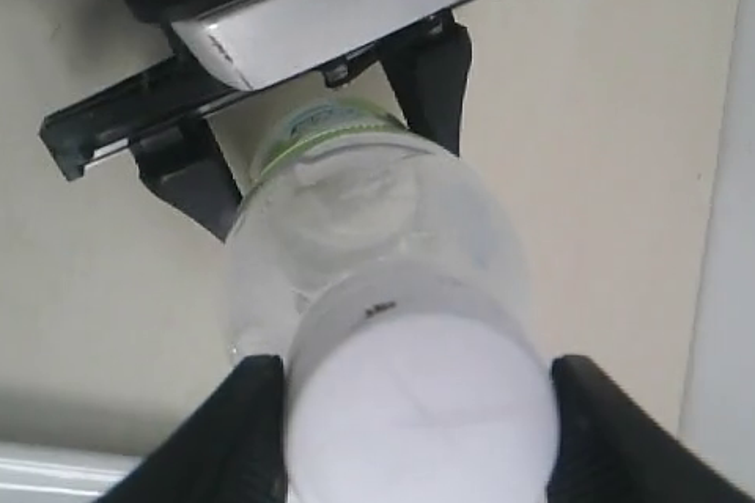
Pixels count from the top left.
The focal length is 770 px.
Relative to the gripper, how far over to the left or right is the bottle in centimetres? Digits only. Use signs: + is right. 0.4
